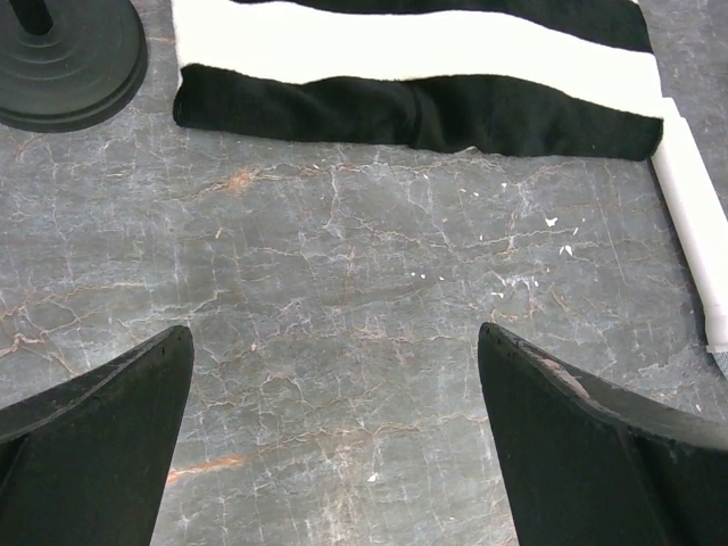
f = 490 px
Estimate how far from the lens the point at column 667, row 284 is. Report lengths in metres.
0.402 metres
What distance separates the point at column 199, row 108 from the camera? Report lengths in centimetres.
28.1 centimetres
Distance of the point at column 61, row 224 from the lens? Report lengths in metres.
0.267 metres
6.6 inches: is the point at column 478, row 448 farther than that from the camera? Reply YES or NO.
YES
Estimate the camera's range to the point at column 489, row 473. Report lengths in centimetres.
32.0 centimetres
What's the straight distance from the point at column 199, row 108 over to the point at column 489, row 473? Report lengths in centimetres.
28.9 centimetres
